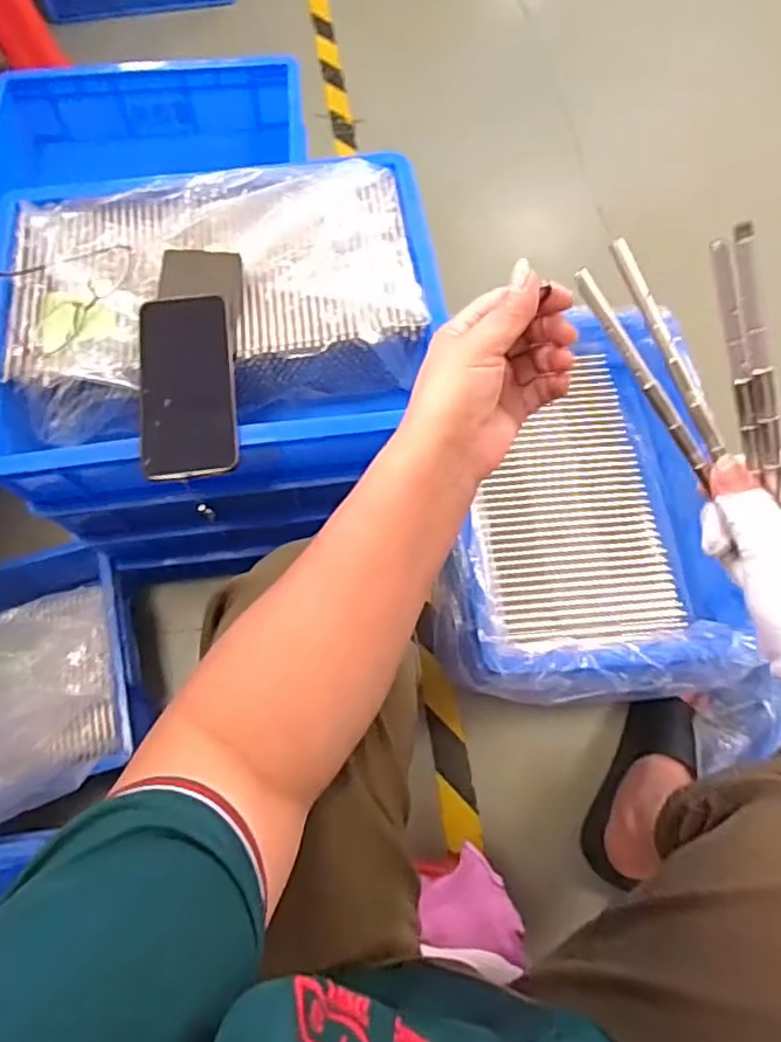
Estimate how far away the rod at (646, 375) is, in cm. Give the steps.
Edges: (578, 271), (709, 481)
Physical span ~ 13.4 cm
Span in the image = sqrt((709 - 578)**2 + (481 - 271)**2) = 248 px
Focal length ~ 650 px
Depth = focal length * physical span / span in the image = 650 * 13.4 / 248 = 35.1 cm
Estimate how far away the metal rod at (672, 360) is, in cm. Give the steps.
Edges: (617, 238), (724, 454)
Physical span ~ 13.3 cm
Span in the image = sqrt((724 - 617)**2 + (454 - 238)**2) = 241 px
Depth = focal length * physical span / span in the image = 650 * 13.3 / 241 = 35.9 cm
